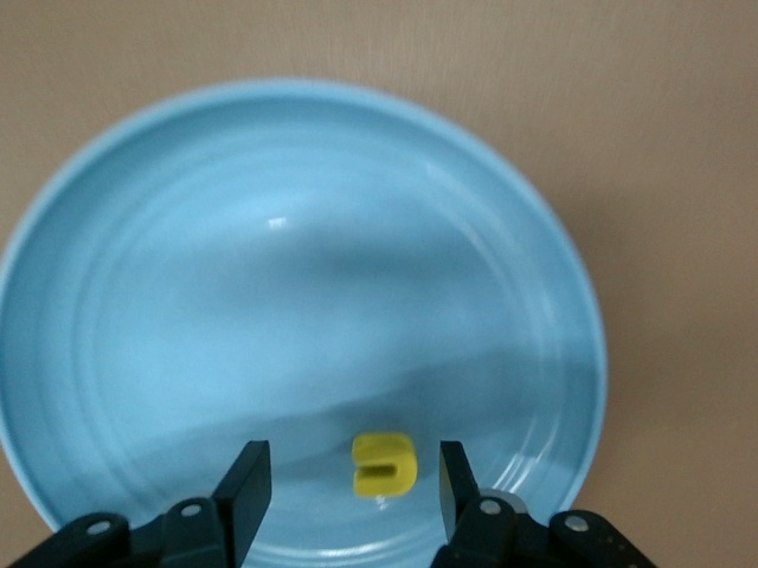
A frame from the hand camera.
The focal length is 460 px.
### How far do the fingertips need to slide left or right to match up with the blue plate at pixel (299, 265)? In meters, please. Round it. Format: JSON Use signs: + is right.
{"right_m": -0.02}

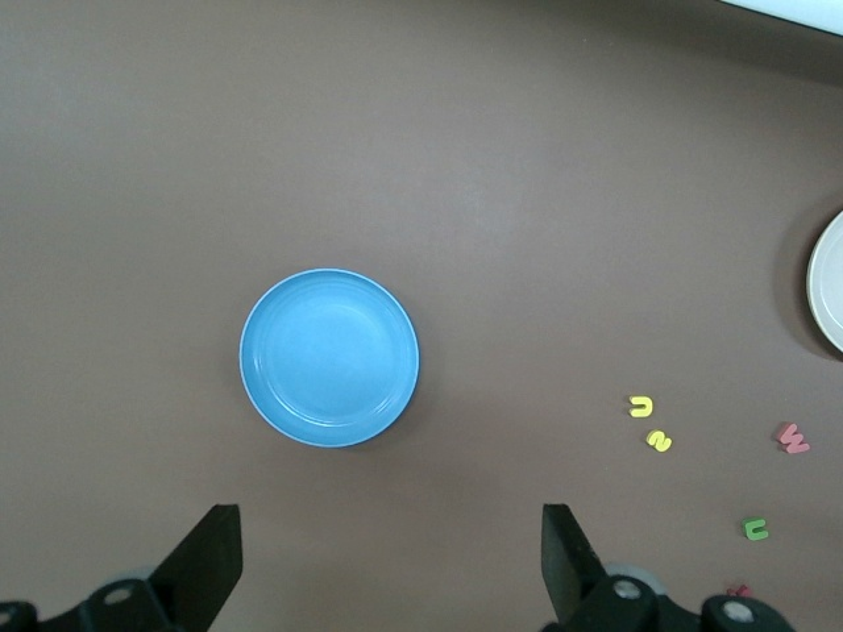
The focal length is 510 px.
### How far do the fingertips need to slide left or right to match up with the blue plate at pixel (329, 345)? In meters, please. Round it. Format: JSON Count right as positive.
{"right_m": -0.10}

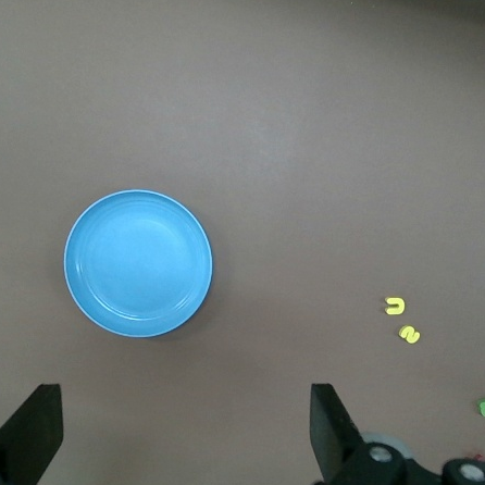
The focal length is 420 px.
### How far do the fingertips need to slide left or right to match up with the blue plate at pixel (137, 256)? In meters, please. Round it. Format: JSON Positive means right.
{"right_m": -0.10}

